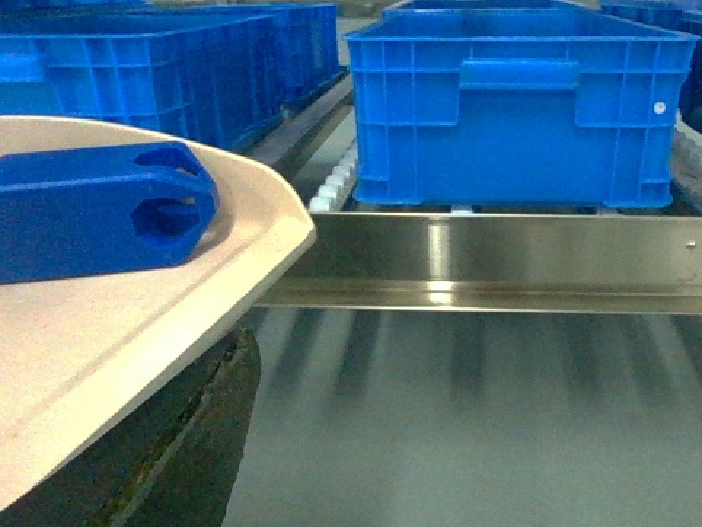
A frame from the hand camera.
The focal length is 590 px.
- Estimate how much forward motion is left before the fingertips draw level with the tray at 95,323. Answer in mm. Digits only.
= 107
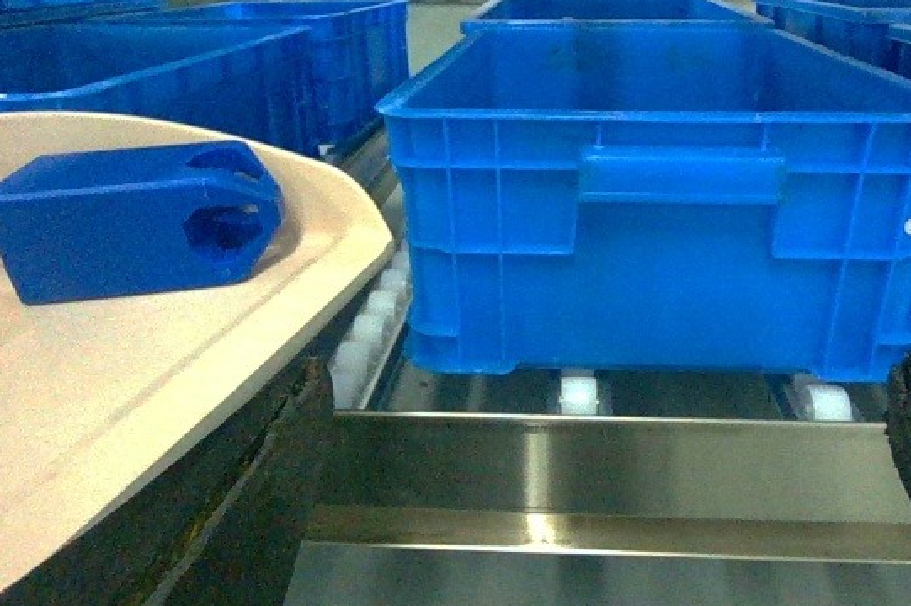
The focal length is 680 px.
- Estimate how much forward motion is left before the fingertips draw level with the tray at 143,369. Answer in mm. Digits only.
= 88
